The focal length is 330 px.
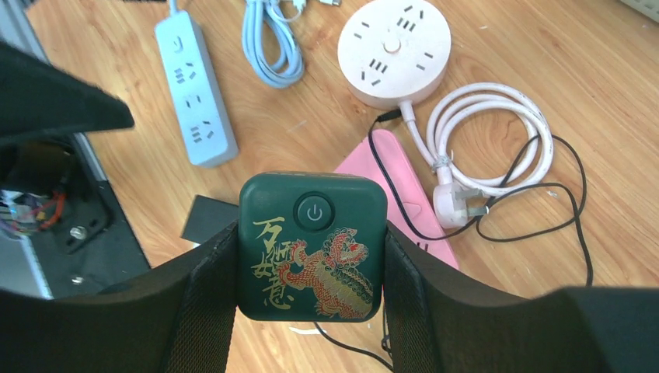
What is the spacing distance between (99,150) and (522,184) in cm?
44.4

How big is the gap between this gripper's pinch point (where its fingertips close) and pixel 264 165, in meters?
0.20

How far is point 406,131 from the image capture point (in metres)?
0.31

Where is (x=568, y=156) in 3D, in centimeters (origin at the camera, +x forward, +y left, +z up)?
(27.8, -20.3, 2.3)

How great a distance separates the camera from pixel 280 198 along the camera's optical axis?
0.403 ft

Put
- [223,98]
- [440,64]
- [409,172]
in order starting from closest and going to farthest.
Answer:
[409,172] → [440,64] → [223,98]

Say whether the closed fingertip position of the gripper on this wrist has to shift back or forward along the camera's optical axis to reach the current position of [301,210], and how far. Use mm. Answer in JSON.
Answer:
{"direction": "back", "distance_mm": 27}

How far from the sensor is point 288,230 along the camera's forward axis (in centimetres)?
12.3

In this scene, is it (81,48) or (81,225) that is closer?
(81,225)

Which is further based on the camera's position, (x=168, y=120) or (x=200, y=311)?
(x=168, y=120)

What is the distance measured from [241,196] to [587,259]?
279 mm

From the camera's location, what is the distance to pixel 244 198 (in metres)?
0.12

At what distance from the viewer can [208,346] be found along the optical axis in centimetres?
9.5

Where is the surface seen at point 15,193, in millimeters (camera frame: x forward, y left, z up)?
(400, 376, -11)

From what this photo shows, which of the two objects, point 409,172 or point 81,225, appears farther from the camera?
point 81,225

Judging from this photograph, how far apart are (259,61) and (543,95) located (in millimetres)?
259

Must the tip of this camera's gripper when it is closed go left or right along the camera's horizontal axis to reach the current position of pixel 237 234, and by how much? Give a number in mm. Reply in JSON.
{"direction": "left", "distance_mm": 28}

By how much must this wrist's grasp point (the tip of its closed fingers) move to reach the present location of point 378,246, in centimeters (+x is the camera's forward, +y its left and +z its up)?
(-2.3, -2.6, -0.4)

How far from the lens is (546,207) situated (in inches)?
10.85

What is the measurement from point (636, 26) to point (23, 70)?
0.41m

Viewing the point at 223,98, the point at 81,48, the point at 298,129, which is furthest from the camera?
the point at 81,48

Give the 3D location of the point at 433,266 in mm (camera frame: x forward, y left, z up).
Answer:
(92, -29, -23)

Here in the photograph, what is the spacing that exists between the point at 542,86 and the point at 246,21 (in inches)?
11.20

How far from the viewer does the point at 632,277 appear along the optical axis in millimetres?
255

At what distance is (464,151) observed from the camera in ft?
0.98

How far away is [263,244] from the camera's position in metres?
0.12

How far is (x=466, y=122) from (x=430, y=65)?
0.06 meters
